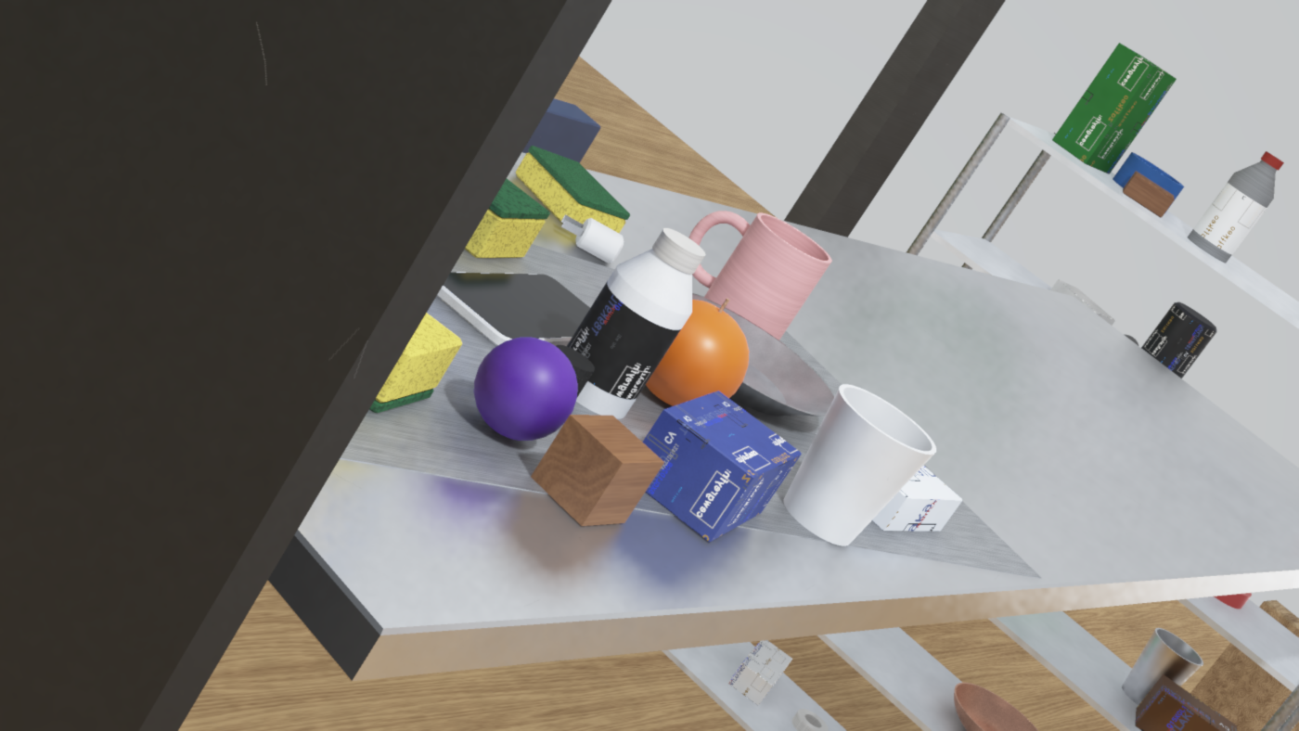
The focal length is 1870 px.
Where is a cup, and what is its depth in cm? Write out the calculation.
Pixel: (855, 465)
Edges: (813, 440), (892, 499)
Span in the image = √((892 - 813)² + (499 - 440)²) = 99 px
True span ≈ 6.1 cm
Distance from the camera = focal length · true span / span in the image = 1870 · 6.1 / 99 = 115.2 cm
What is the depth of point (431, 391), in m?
1.010
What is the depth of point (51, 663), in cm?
71.5
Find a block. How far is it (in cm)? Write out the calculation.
Pixel: (597, 469)
Edges: (553, 441), (640, 498)
Span in the image = √((640 - 553)² + (498 - 441)²) = 104 px
True span ≈ 5.7 cm
Distance from the camera = focal length · true span / span in the image = 1870 · 5.7 / 104 = 102.5 cm
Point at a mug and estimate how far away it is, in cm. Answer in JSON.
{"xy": [764, 270], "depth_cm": 142.2}
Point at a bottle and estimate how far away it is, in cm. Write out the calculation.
Pixel: (636, 322)
Edges: (581, 403), (687, 237)
Span in the image = √((687 - 581)² + (403 - 237)²) = 197 px
True span ≈ 11.9 cm
Distance from the camera = focal length · true span / span in the image = 1870 · 11.9 / 197 = 113.0 cm
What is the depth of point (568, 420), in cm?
98.7
